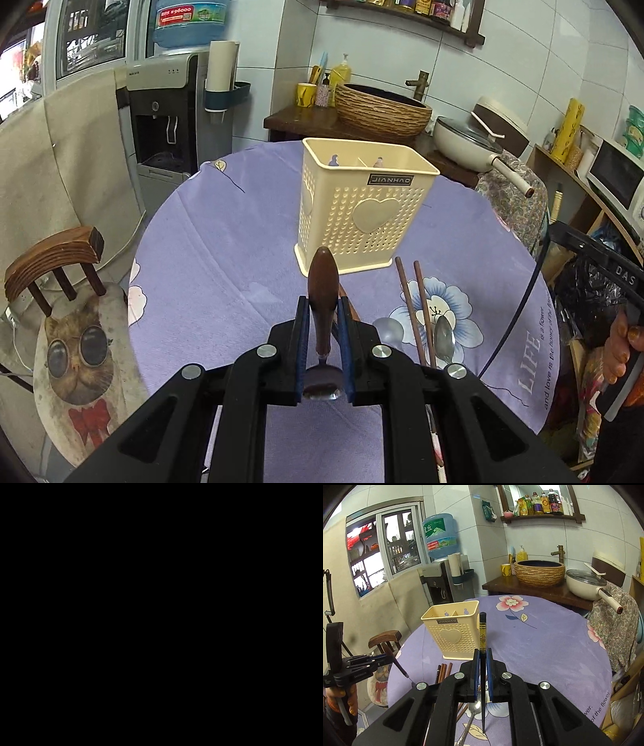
distance to the spot at column 474, row 585 minus distance to the spot at column 562, row 690 - 34.4 inches
3D distance between the holder located at column 451, row 629 and the black chopstick located at column 482, row 629 - 7.6 inches
viewer distance to the holder located at column 451, row 629 - 11.2 inches
line length the spot at column 388, row 570 to the spot at column 552, row 547 - 55.4 inches
the black chopstick located at column 482, row 629 camera depth - 4.1 inches
farthest of the spot at column 388, row 570 and the spot at column 556, row 652 - the spot at column 388, row 570
